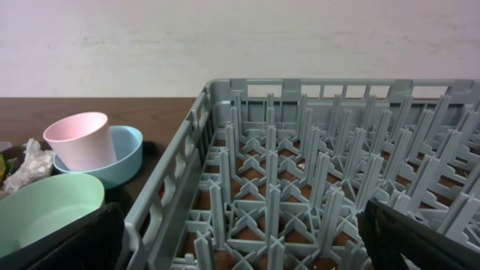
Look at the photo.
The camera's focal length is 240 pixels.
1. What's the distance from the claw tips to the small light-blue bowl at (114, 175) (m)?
0.294 m.
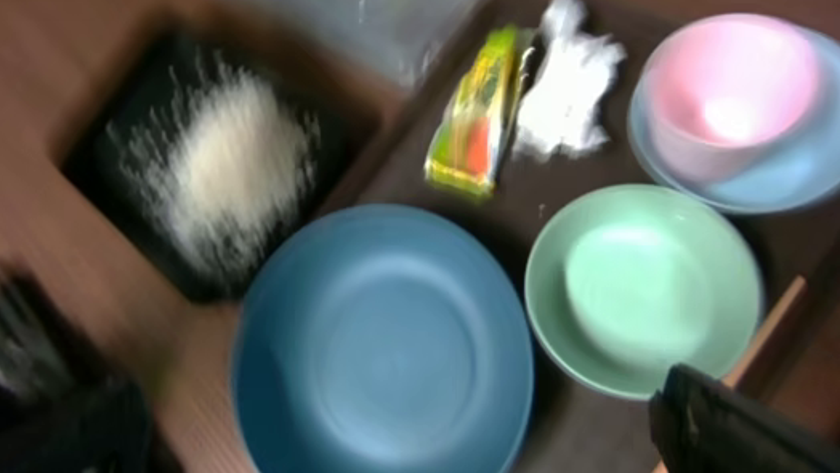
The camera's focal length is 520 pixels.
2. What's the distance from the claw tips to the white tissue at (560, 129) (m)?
0.300 m.
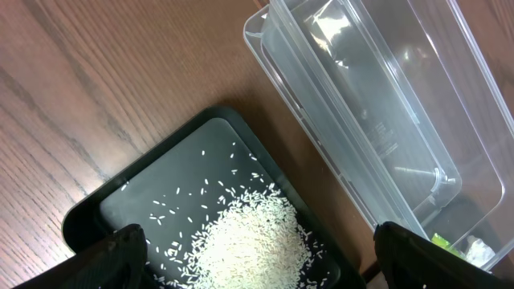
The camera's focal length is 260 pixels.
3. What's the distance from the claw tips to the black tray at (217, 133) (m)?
0.200 m.
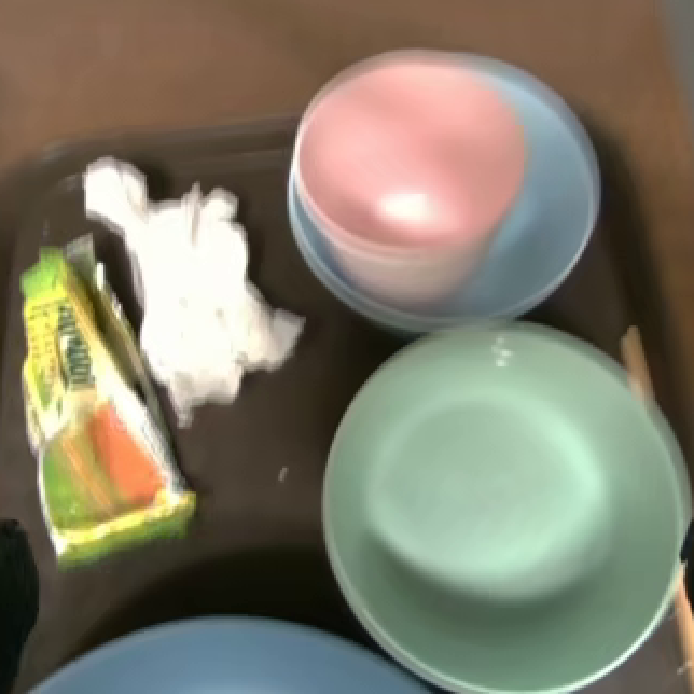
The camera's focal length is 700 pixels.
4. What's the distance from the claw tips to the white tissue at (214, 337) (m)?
0.201 m.
